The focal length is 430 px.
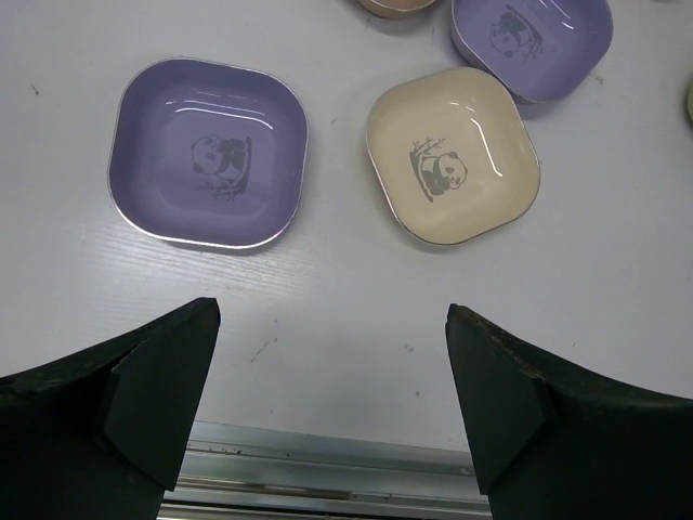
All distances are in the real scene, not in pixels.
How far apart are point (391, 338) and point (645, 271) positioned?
27.1 centimetres

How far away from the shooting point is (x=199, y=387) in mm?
135

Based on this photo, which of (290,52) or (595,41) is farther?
(595,41)

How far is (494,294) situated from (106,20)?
0.41 meters

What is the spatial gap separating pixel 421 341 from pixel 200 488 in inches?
8.65

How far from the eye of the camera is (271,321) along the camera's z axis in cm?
35.3

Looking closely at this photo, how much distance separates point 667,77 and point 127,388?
56.9cm

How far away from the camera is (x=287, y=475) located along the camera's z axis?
1.164ft

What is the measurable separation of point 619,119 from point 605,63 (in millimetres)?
60

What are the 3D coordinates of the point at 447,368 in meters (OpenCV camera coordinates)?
(0.090, 0.093, 0.376)

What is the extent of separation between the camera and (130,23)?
1.158ft

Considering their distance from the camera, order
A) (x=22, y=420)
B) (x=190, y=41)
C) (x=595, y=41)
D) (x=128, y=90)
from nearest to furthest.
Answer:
(x=22, y=420) < (x=128, y=90) < (x=190, y=41) < (x=595, y=41)

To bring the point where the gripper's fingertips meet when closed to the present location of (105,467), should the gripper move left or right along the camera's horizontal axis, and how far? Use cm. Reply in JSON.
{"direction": "left", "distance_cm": 4.1}

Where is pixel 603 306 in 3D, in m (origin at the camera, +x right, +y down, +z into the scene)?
(0.249, 0.041, 0.408)

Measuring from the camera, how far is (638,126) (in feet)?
1.42

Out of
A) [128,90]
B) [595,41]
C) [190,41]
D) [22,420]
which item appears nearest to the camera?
[22,420]

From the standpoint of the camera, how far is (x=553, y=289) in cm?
40.0

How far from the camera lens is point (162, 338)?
10.7 cm

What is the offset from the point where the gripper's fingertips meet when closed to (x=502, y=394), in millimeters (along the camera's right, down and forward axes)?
(42, 13, -53)

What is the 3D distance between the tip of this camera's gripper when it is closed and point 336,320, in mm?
215

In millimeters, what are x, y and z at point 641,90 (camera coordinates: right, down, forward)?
(307, -180, 437)

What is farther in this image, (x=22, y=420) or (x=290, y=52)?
(x=290, y=52)

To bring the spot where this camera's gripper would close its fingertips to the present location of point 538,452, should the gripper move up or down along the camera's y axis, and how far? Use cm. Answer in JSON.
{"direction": "down", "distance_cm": 1.8}

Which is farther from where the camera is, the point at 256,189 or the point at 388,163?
the point at 388,163

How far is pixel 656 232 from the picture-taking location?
1.396 feet

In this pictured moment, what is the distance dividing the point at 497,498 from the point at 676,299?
440 millimetres

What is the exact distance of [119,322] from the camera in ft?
1.09
